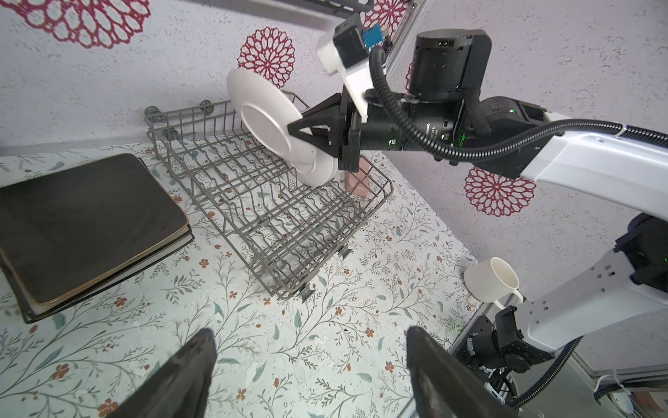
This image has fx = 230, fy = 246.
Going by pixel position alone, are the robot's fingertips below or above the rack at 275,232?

Below.

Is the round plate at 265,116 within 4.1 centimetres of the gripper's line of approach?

No.

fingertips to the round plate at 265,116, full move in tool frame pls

Left by 6.6 centimetres, up by 4.6 centimetres, forward by 30.1 centimetres.

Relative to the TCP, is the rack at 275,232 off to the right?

No.

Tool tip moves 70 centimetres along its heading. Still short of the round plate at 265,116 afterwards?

No.

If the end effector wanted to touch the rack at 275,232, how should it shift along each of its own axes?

Left by 8.2 centimetres, down by 19.7 centimetres, forward by 39.0 centimetres.

